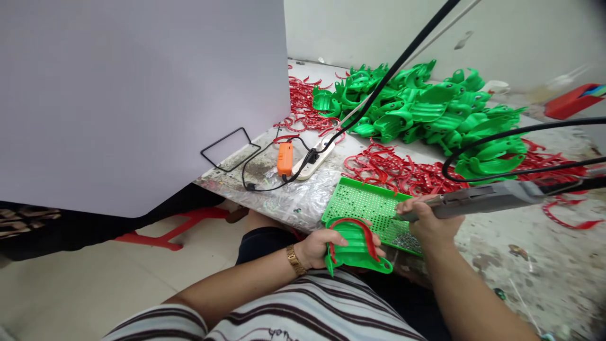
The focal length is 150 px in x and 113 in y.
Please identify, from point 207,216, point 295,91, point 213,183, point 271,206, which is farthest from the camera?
point 207,216

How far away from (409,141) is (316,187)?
384 mm

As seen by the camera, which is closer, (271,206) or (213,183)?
(271,206)

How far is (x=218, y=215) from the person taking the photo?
1014 millimetres

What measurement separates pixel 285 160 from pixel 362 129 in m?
0.305

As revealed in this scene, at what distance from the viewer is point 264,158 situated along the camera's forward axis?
456 millimetres

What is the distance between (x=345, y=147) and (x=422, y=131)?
0.872 ft

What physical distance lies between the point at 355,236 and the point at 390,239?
108 mm

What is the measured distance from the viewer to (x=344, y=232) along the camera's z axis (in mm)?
262

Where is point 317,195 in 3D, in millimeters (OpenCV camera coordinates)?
(39, 77, 375)

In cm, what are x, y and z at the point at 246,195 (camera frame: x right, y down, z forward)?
(-14.0, 7.9, 37.9)

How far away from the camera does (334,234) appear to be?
216 mm

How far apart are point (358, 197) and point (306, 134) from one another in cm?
32.2

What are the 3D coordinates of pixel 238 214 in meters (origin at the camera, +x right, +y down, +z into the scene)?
(-0.432, 0.380, 1.013)

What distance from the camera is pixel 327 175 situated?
416 mm

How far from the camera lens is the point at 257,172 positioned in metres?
0.420

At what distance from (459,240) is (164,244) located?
1269 mm

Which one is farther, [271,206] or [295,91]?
[295,91]

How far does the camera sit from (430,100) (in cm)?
44.1

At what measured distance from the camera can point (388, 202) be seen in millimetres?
358

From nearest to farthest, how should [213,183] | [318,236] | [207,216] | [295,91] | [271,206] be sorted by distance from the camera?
[318,236] → [271,206] → [213,183] → [295,91] → [207,216]

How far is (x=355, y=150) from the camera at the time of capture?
1.578 feet

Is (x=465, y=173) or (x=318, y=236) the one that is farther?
(x=465, y=173)
